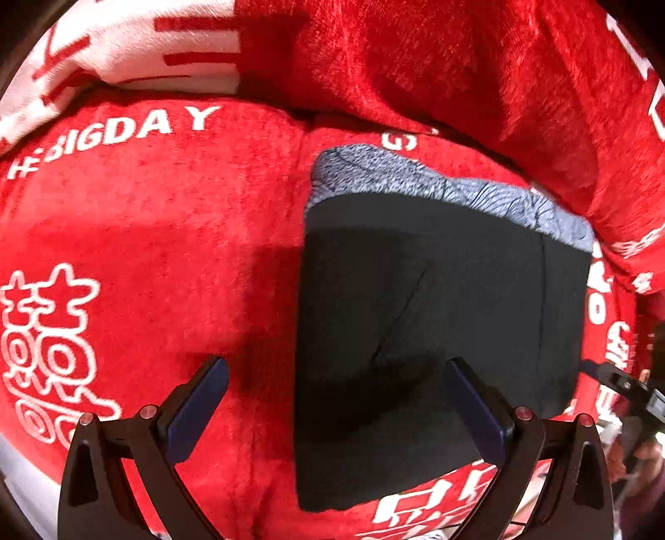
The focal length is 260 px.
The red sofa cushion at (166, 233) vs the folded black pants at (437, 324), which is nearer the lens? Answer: folded black pants
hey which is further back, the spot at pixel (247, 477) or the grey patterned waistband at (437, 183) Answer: spot at pixel (247, 477)
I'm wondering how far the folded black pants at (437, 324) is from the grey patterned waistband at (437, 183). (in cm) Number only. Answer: 7.1
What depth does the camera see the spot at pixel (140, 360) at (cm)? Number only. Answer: 13.4
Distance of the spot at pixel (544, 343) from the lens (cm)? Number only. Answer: 13.7
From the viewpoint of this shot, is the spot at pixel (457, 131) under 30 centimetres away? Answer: yes
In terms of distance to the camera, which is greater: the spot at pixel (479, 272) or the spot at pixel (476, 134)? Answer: spot at pixel (476, 134)
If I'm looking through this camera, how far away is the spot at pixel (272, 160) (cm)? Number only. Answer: 18.2
